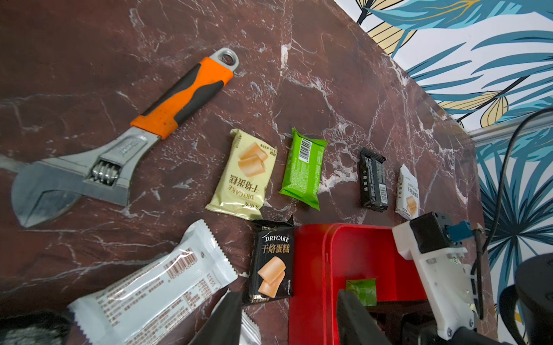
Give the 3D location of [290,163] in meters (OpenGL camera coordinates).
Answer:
(0.016, 0.010, -0.248)

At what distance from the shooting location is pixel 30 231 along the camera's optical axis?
14.7 centimetres

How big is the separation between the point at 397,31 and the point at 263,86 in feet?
1.128

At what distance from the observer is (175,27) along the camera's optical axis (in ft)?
0.721

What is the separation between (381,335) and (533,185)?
2.548ft

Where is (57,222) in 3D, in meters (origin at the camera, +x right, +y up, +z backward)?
(-0.142, -0.030, -0.154)

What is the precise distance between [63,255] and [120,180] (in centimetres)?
5.4

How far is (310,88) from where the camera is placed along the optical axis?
30.2 cm

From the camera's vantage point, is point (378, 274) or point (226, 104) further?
point (378, 274)

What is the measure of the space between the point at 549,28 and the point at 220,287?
25.80 inches

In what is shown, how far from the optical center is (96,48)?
183 mm

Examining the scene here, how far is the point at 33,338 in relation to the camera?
12.5 centimetres

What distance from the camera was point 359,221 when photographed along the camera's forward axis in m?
0.304

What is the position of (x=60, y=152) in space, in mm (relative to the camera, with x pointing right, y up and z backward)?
(-147, 13, -161)

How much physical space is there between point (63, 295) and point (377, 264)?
1.046 feet

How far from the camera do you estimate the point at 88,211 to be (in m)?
0.162

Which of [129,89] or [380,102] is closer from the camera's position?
[129,89]

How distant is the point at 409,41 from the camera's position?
17.23 inches

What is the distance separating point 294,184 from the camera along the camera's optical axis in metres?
0.241

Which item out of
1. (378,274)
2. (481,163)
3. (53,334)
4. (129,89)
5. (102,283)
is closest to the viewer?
(53,334)

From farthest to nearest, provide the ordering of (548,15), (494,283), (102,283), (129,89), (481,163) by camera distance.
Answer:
1. (481,163)
2. (494,283)
3. (548,15)
4. (129,89)
5. (102,283)

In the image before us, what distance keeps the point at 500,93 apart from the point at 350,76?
459mm

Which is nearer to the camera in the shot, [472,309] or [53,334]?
[53,334]
